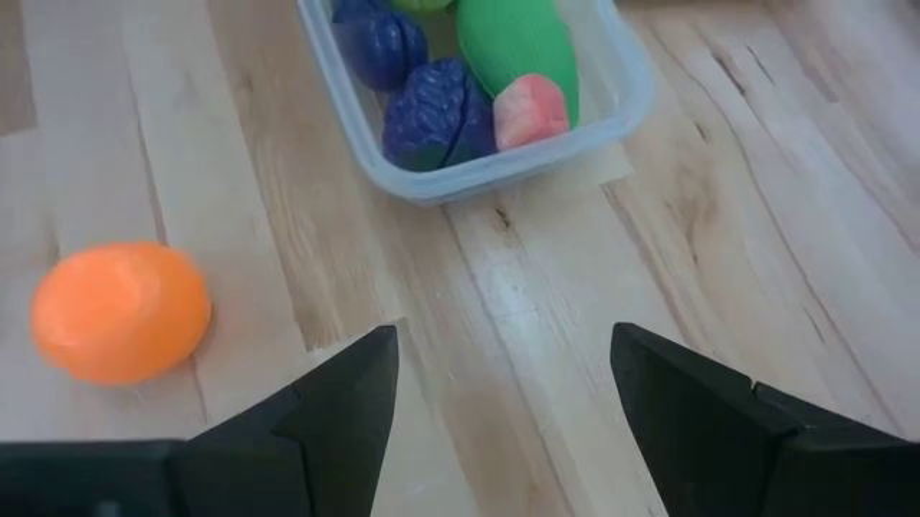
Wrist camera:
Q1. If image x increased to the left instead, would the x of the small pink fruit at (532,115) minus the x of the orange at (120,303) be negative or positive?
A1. negative

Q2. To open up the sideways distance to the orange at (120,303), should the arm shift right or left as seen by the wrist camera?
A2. right

